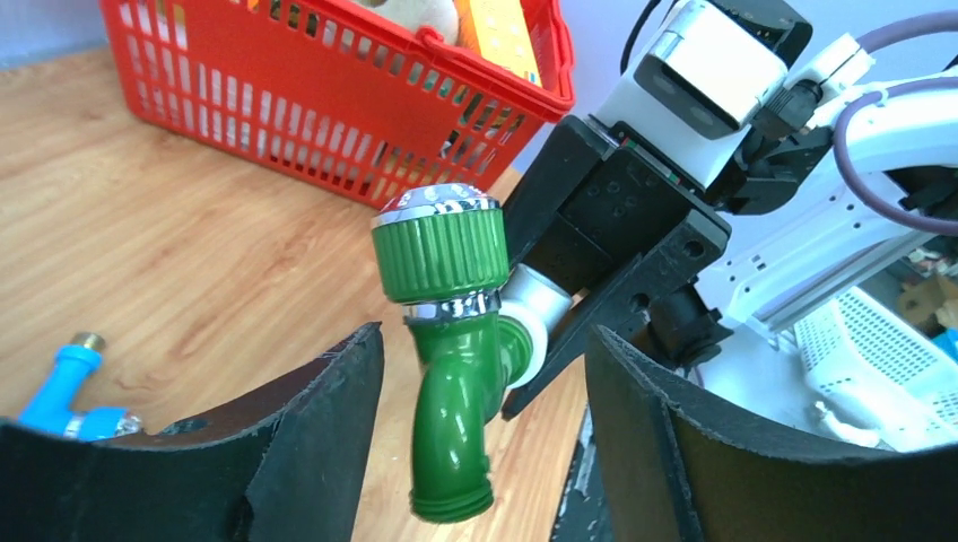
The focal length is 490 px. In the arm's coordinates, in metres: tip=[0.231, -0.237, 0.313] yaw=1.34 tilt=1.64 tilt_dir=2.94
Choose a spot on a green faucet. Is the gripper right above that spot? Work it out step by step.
Green faucet: at (480, 324)
Spot straight below the gripper: (483, 332)
Gap right in the picture ≈ -0.005 m
Gap up in the picture ≈ -0.007 m
Picture right, in the arm's axes = (cos(yaw), sin(yaw)) = (cos(1.34), sin(1.34)) = (0.229, 0.973)
Picture up, in the arm's axes = (-sin(yaw), cos(yaw)) = (-0.973, 0.229)
Move = gap right × picture right + gap up × picture up = -0.005 × (0.229, 0.973) + (-0.007) × (-0.973, 0.229) = (0.006, -0.006) m
Goal = tip + move = (0.231, -0.237) + (0.006, -0.006) = (0.237, -0.243) m
Length of the move = √(0.006² + (-0.006)²) = 0.008 m
Lined up (within 0.02 m)? 0.008 < 0.02, so yes
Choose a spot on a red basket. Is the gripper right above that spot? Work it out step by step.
Red basket: at (371, 110)
Spot straight below the gripper: (483, 332)
Gap right in the picture ≈ -0.057 m
Gap up in the picture ≈ 0.362 m
Picture right, in the arm's axes = (cos(yaw), sin(yaw)) = (cos(1.34), sin(1.34)) = (0.229, 0.973)
Picture up, in the arm's axes = (-sin(yaw), cos(yaw)) = (-0.973, 0.229)
Move = gap right × picture right + gap up × picture up = -0.057 × (0.229, 0.973) + 0.362 × (-0.973, 0.229) = (-0.365, 0.027) m
Goal = tip + move = (0.231, -0.237) + (-0.365, 0.027) = (-0.134, -0.210) m
Length of the move = √((-0.365)² + 0.027²) = 0.366 m
Lined up (within 0.02 m)? 0.366 ≥ 0.02, so no
